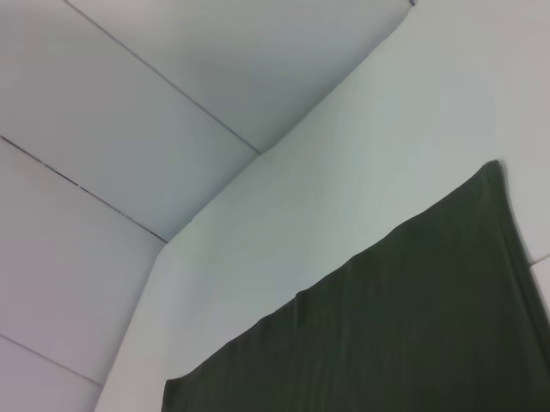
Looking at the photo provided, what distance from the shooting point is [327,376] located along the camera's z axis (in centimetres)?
46.7

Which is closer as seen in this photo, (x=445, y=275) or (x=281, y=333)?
(x=445, y=275)

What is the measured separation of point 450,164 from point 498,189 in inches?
3.22

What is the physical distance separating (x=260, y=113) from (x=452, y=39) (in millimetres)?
409

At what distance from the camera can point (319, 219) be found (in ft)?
2.198

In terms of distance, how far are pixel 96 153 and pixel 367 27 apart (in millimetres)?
626

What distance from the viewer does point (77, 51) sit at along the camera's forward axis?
953mm

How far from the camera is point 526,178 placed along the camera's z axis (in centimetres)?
41.1

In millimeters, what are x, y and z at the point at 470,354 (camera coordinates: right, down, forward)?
(129, 100, 356)

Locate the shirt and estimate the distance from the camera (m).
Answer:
(387, 326), 0.441 m

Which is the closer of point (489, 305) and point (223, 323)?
point (489, 305)

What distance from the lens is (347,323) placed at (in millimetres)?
489

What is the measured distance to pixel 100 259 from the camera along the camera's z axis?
1.149 metres

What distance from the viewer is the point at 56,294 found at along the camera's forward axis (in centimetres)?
104.2

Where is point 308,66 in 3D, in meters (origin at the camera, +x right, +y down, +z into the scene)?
(0.049, -0.243, 0.900)

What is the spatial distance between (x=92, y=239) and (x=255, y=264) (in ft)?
1.835

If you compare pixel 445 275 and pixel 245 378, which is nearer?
pixel 445 275

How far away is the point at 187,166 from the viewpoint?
1106mm
